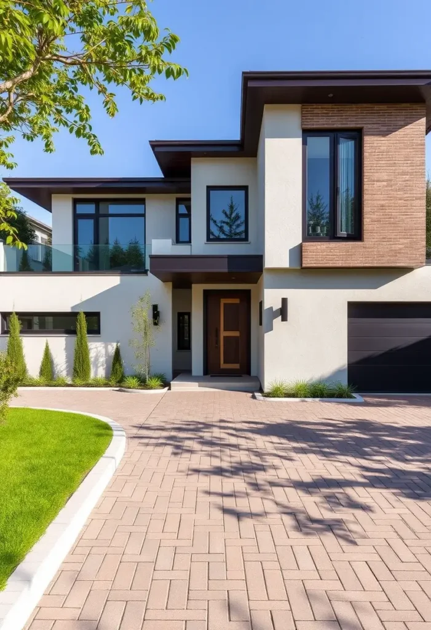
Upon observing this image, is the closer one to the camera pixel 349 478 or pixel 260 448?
pixel 349 478

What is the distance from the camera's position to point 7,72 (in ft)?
22.0

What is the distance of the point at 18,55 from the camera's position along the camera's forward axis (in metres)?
5.79

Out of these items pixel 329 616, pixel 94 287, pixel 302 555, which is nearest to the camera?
pixel 329 616

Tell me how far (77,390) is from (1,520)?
8167 mm

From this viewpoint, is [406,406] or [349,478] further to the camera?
[406,406]

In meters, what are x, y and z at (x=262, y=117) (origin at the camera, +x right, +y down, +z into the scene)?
(1.22, -5.10, 9.99)

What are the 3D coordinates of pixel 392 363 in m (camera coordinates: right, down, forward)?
(4.70, 1.28, 10.27)

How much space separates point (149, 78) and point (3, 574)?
24.6ft

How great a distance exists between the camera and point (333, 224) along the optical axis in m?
9.73

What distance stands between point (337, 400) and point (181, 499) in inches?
240

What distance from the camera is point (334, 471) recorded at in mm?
4934

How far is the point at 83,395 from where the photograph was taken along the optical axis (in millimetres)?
10336

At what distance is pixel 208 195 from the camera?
12.0 meters

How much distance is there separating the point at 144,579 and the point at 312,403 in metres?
6.93

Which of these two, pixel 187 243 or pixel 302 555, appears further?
pixel 187 243

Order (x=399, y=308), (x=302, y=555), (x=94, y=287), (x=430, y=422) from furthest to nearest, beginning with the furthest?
(x=94, y=287) > (x=399, y=308) > (x=430, y=422) > (x=302, y=555)

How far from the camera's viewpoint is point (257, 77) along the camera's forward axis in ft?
29.0

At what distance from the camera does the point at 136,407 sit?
28.9 feet

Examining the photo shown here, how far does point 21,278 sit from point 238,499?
1090 cm

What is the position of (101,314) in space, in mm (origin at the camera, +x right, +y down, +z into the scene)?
(-3642, -29, 12328)

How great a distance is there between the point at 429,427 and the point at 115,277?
9465 millimetres

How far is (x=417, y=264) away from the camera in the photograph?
31.4 feet
